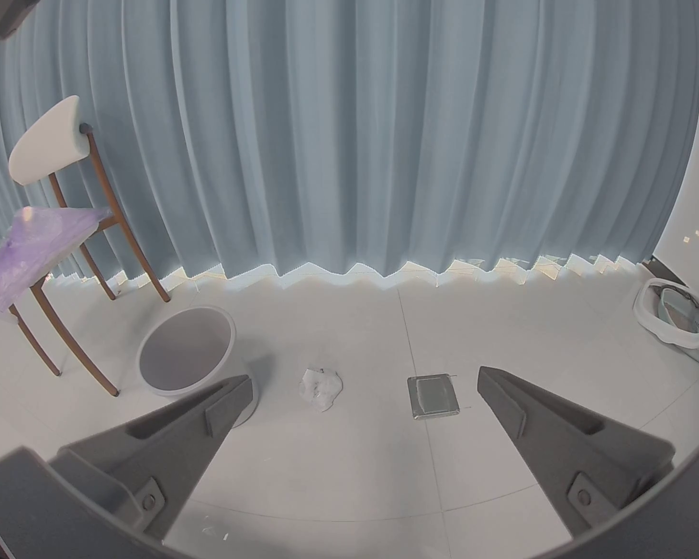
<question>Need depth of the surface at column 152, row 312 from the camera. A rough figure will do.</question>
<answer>That's 33 in.</answer>
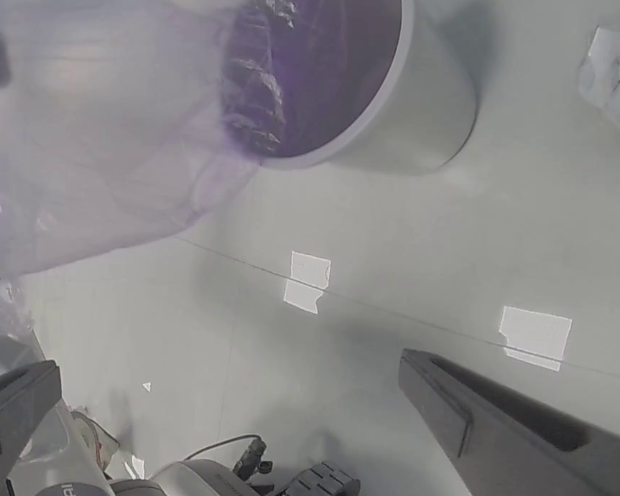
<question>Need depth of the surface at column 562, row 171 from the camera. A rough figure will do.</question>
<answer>That's 15 in.</answer>
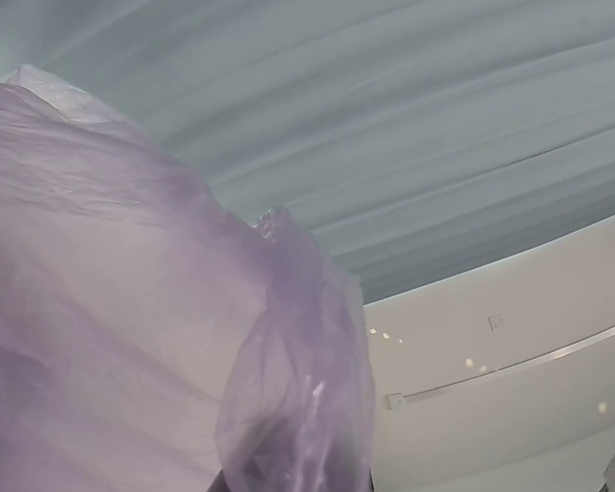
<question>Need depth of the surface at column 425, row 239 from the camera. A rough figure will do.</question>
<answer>That's 54 in.</answer>
